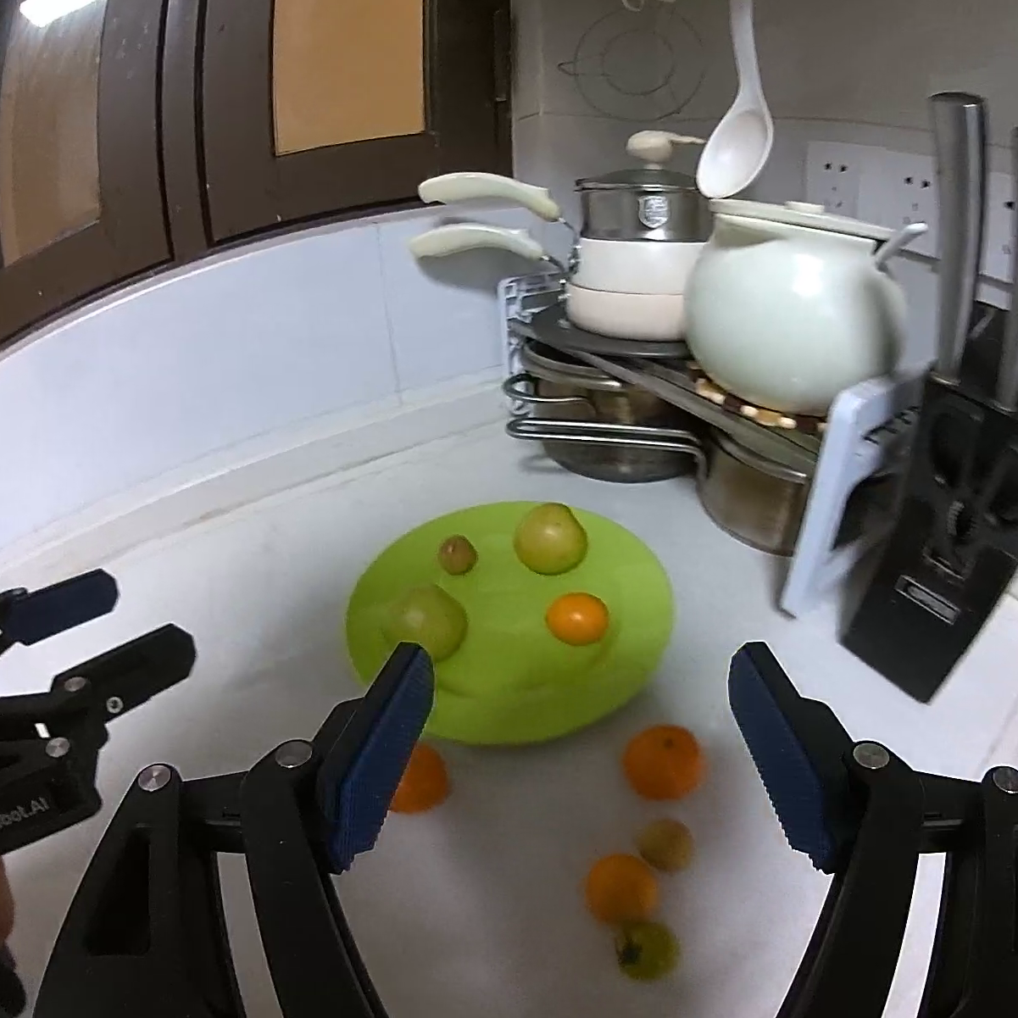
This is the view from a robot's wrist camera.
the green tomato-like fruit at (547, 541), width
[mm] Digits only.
50
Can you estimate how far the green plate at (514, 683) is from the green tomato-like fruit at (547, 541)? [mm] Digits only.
103
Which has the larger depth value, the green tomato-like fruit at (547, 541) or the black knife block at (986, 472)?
green tomato-like fruit
